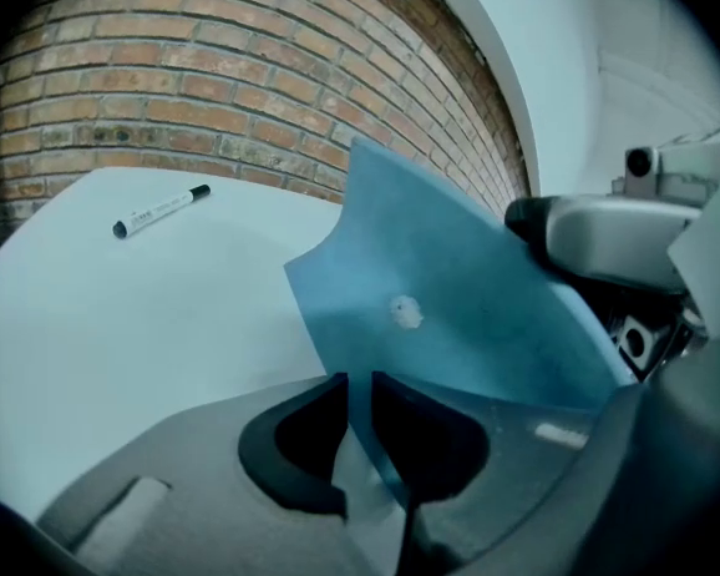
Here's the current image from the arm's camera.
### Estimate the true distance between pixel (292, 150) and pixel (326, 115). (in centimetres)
12.3 cm.

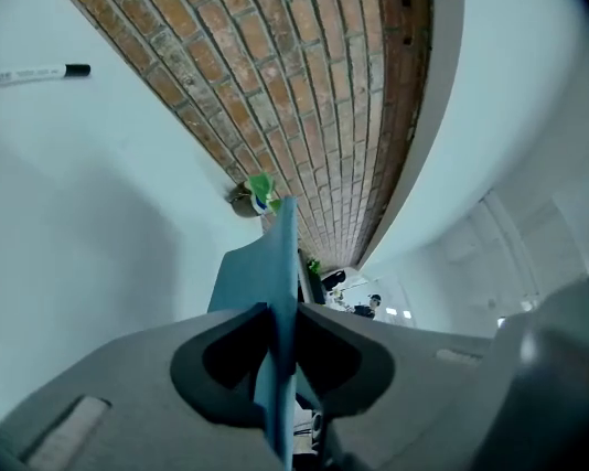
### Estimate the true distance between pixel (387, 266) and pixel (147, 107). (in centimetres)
349.9 cm.

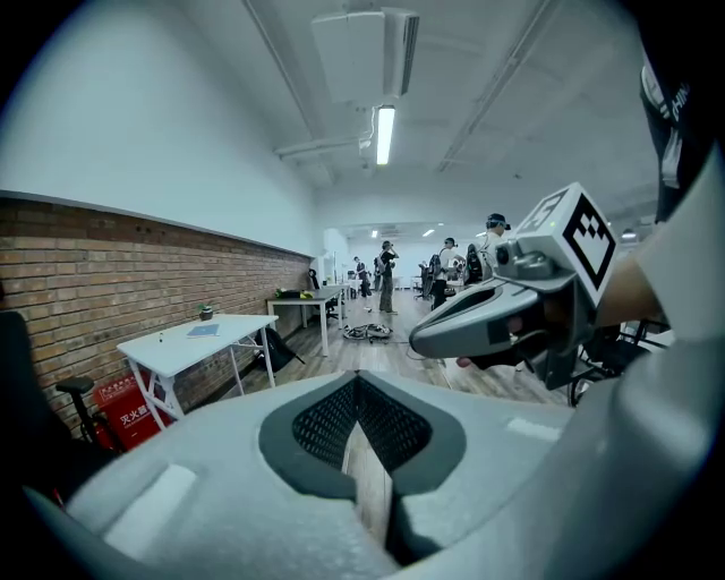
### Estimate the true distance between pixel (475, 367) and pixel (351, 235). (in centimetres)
457.5 cm.

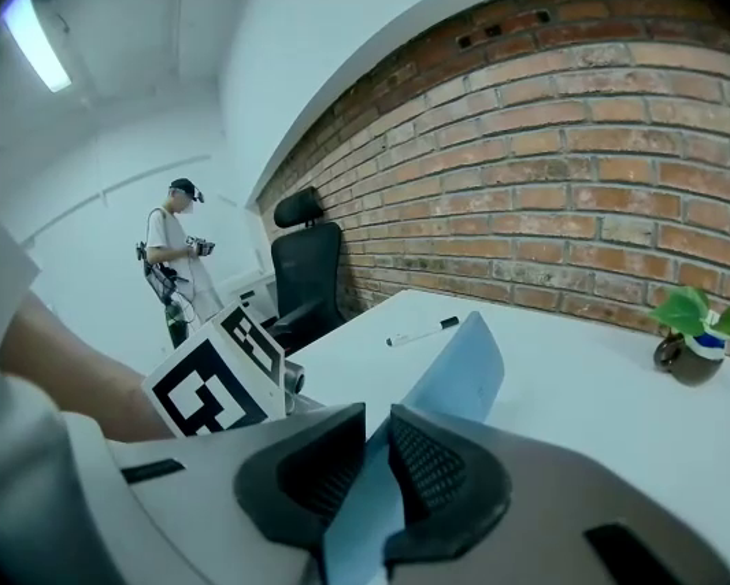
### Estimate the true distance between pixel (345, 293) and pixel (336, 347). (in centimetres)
80.7 cm.

